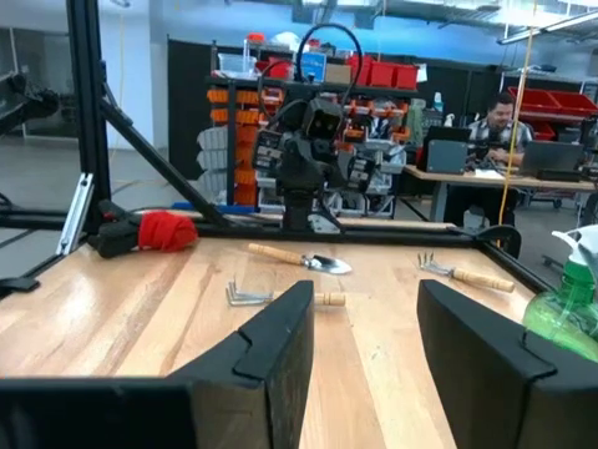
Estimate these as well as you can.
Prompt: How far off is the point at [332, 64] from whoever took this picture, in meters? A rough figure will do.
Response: It's roughly 2.37 meters from the lens.

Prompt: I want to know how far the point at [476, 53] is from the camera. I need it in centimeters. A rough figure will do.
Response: I'd say 474 centimeters.

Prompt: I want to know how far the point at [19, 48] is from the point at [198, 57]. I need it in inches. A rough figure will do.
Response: I get 94 inches.

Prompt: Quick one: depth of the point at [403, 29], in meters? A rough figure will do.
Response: Depth: 4.74 meters.

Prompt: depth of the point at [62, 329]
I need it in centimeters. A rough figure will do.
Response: Maybe 45 centimeters.

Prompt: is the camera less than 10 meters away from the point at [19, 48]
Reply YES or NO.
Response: YES

